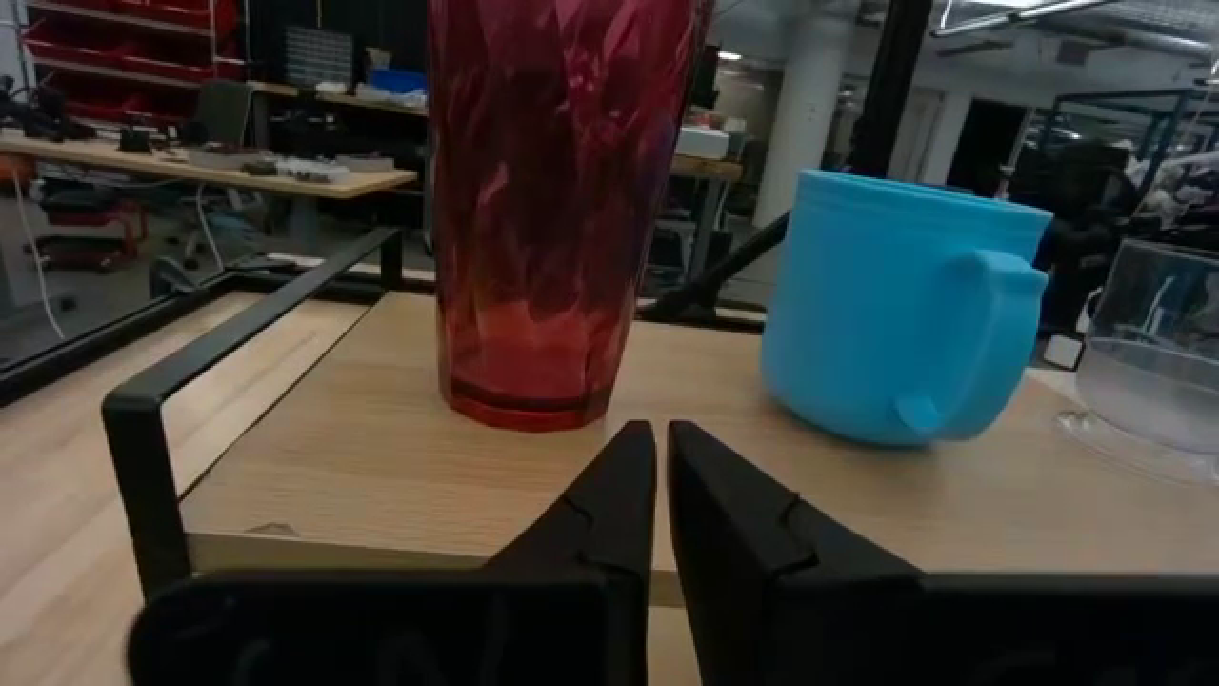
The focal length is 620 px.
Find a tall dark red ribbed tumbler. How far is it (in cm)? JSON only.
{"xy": [557, 73], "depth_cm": 16.2}
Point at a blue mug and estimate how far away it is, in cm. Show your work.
Location: (903, 315)
Opposite edges: (777, 290), (1032, 341)
Span in pixels = √((1032 − 777)² + (341 − 290)²) = 260 px
Physical span ≈ 8.7 cm
Distance = focal length × physical span ÷ span in pixels = 620 × 8.7 ÷ 260 = 20.7 cm
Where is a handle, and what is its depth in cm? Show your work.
Location: (949, 410)
Opposite edges: (941, 435), (1007, 254)
Span in pixels = √((1007 − 941)² + (435 − 254)²) = 193 px
Physical span ≈ 5.8 cm
Distance = focal length × physical span ÷ span in pixels = 620 × 5.8 ÷ 193 = 18.6 cm
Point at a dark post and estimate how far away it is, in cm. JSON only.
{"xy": [873, 124], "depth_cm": 73.1}
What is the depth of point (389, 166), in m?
2.905
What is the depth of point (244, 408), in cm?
44.7
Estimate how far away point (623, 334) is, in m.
0.218
